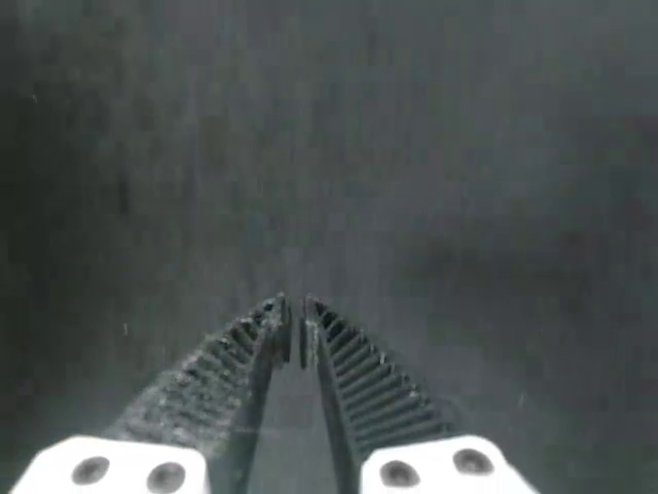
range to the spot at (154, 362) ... 204 mm
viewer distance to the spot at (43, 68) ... 204 mm
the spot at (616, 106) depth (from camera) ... 207 mm
